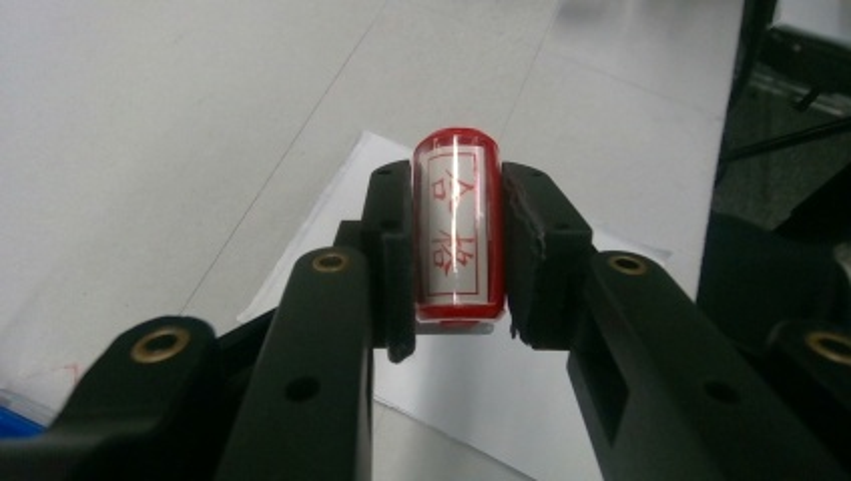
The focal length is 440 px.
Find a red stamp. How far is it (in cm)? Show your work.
Pixel: (458, 233)
Edges: (455, 129), (460, 321)
Size in the image = √((460 - 455)² + (321 - 129)²) = 192 px
Real size ≈ 4.7 cm
Depth = focal length × real size / size in the image = 440 × 4.7 / 192 = 10.8 cm
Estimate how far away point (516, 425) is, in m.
0.17
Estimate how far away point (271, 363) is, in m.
0.06
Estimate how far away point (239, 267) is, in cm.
18.6
